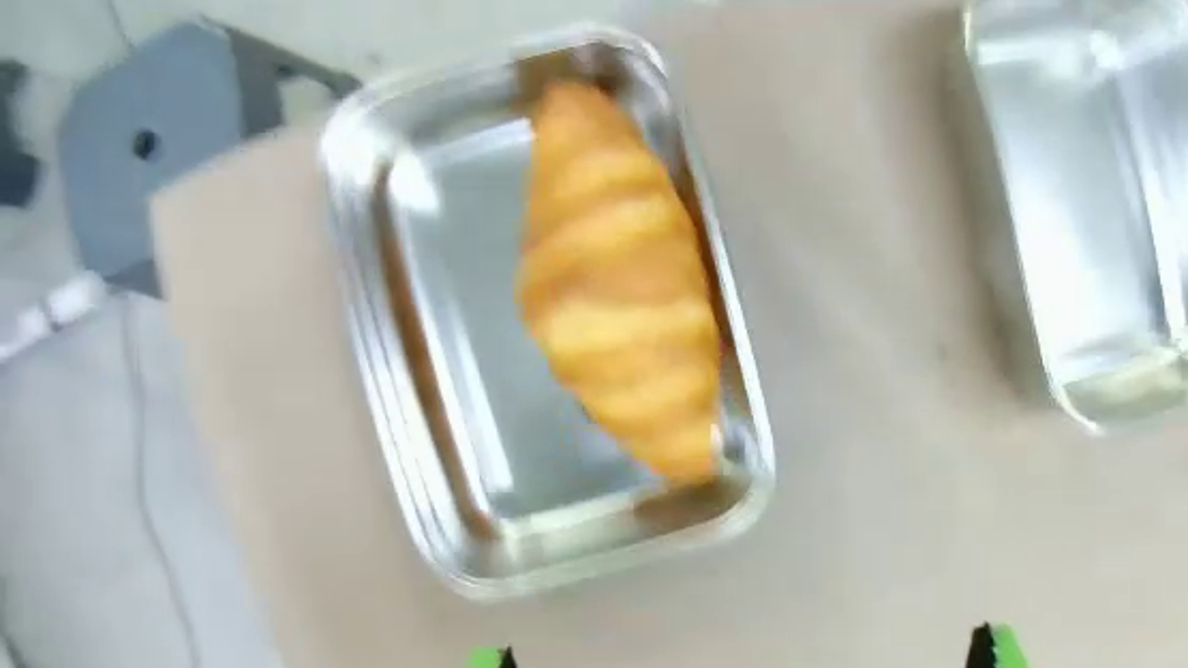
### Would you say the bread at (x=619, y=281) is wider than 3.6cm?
yes

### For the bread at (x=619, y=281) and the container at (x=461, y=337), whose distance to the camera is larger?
the container

